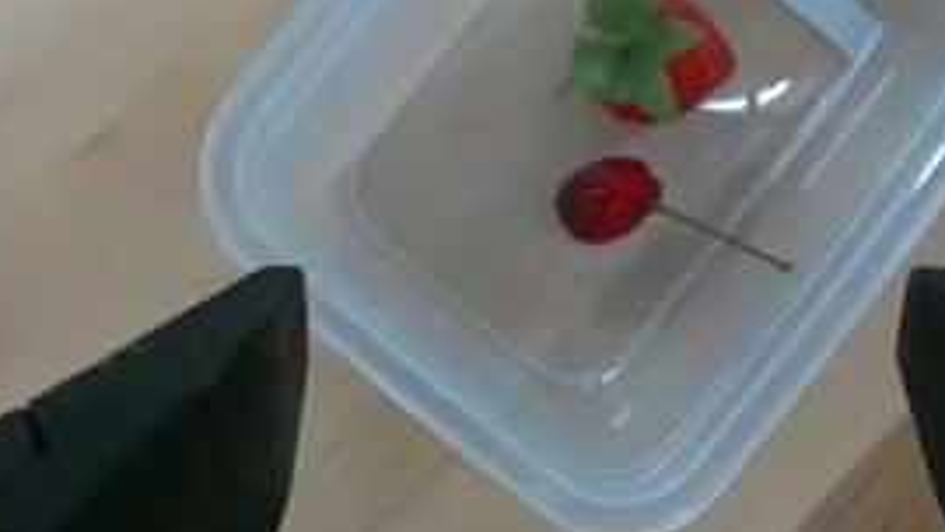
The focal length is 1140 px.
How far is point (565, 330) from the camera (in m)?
0.27
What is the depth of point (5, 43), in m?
0.27
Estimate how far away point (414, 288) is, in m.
0.27
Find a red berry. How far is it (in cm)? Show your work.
Location: (607, 194)
Opposite edges: (572, 232), (641, 163)
Size in the image = sqrt((641 - 572)^2 + (232 - 163)^2) = 98 px
Physical size: about 2.3 cm
Distance from the camera = focal length * physical size / size in the image = 1140 * 2.3 / 98 = 26.8 cm
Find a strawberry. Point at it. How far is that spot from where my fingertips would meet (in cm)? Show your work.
Where the fingertips would meet: pixel (630, 327), depth: about 11.0 cm
Strawberry: pixel (652, 61), depth: about 24.5 cm
Ahead = object depth - fingertip depth = 24.5 - 11.0 = 13.5 cm
Right of the fingertips: about 1.7 cm
Down from the fingertips: about -3.4 cm
Distance = sqrt(ahead^2 + right^2 + down^2) = sqrt(13.5^2 + 1.7^2 + (-3.4)^2) = 14.0 cm
